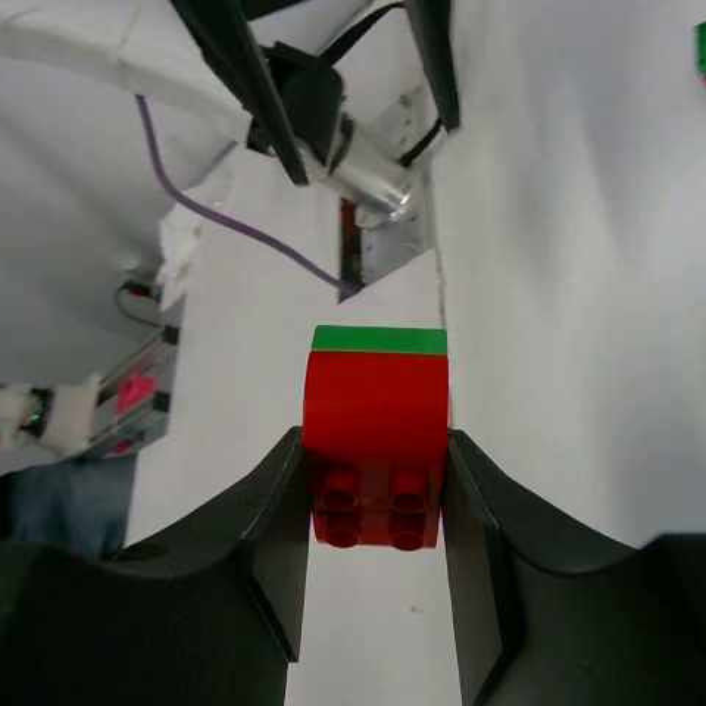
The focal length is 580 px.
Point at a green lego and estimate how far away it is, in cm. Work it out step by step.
Pixel: (424, 341)
Endpoints: (314, 337), (446, 342)
Apparent span = sqrt((446 - 314)^2 + (342 - 337)^2) = 132 px
True span: about 3.1 cm
Distance from the camera = focal length * true span / apparent span = 580 * 3.1 / 132 = 13.6 cm
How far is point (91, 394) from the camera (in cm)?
103.1
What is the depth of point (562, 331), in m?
0.39
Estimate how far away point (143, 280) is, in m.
1.30
